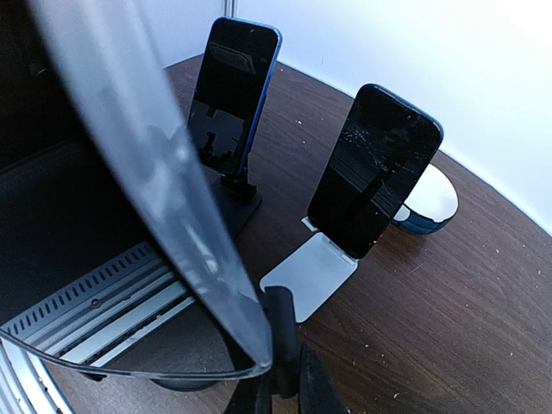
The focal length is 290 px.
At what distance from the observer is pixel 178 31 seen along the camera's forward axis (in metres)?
0.623

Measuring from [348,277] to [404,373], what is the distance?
134 mm

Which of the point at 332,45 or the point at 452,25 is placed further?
the point at 332,45

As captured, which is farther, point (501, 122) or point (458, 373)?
point (501, 122)

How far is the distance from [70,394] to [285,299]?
0.294m

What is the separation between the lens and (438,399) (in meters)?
0.245

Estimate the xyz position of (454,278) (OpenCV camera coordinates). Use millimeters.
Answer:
(240, 101, 347)

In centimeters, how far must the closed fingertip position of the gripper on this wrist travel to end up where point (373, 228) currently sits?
16.5

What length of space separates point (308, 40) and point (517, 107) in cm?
48.2

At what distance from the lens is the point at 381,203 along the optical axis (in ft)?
0.725

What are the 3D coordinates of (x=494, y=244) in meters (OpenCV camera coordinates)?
(0.356, 0.065, 0.394)

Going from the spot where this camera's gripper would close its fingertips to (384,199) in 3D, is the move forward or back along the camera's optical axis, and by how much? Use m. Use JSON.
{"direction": "forward", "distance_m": 0.126}

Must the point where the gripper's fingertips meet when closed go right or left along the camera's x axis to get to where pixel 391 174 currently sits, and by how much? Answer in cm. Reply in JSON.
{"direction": "right", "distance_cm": 8.1}

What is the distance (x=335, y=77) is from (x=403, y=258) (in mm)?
461

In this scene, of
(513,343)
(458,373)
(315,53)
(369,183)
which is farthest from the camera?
(315,53)

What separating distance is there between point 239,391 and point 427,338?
0.311 m

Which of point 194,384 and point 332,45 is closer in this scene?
point 194,384

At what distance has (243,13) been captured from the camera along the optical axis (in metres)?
0.681

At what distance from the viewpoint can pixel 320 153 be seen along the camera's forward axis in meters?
0.464

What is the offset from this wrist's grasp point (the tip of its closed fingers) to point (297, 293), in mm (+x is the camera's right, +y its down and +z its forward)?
(17, 42, 218)

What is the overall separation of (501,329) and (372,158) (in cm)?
32.9

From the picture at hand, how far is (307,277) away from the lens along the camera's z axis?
323 millimetres

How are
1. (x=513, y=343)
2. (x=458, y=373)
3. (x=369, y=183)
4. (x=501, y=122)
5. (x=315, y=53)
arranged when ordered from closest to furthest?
1. (x=369, y=183)
2. (x=458, y=373)
3. (x=513, y=343)
4. (x=501, y=122)
5. (x=315, y=53)

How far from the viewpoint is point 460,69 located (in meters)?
0.438

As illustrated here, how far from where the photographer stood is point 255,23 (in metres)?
0.219

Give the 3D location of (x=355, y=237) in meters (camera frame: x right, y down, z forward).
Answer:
(0.066, 0.028, 0.251)

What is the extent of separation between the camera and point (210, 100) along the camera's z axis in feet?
0.855
